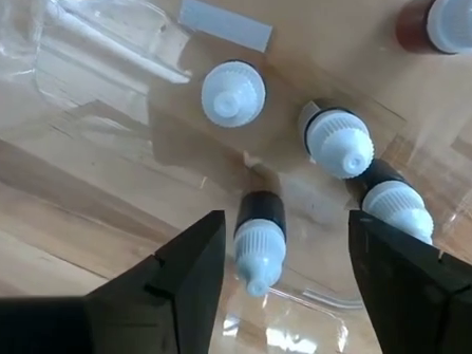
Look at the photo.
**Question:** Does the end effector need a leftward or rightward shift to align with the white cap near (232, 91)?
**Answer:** Measured against the claw, the white cap near (232, 91) lies left.

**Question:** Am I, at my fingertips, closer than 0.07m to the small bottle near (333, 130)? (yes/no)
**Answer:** Yes

